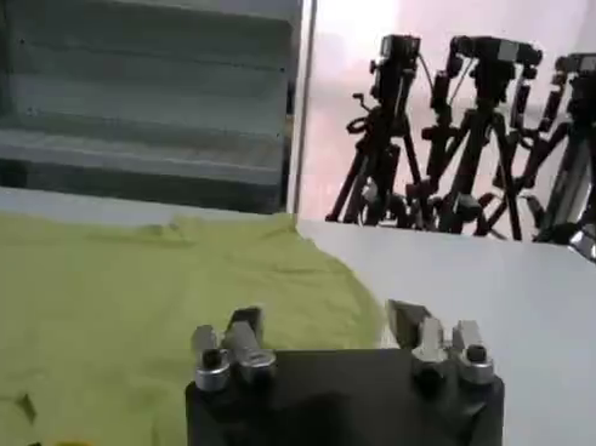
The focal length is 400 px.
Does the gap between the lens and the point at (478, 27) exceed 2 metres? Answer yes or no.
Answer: no
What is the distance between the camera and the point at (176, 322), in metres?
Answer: about 0.313 metres
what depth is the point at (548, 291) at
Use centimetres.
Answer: about 40.1 centimetres
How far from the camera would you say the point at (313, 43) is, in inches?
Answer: about 50.8 inches
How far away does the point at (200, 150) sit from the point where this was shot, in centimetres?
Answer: about 106.9 centimetres
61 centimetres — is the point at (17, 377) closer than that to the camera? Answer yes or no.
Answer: yes
